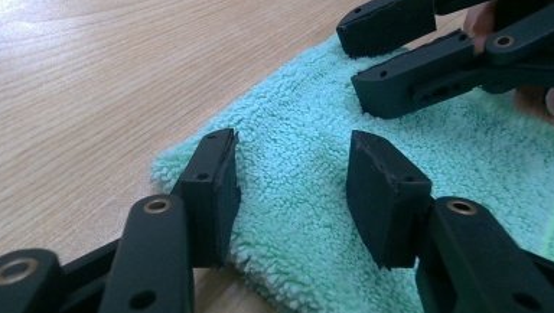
So how far away from us is the towel located at <436, 153> in this picture, in inches? A rough figure will do. Number only. Answer: 5
So how far away from us is the point at <0, 230> in this picture, in inches? A rough figure will do. Number only. Answer: 4
So how far away from us is the point at <400, 247> in this picture, in inches? A rough figure will do. Number only. Answer: 3
So how far away from us is the point at <309, 293> in this picture, in inches? A rough figure will do. Number only. Answer: 3
So how far away from us is the point at <309, 306> in this picture, in inches? A rough figure will do. Number only. Answer: 3
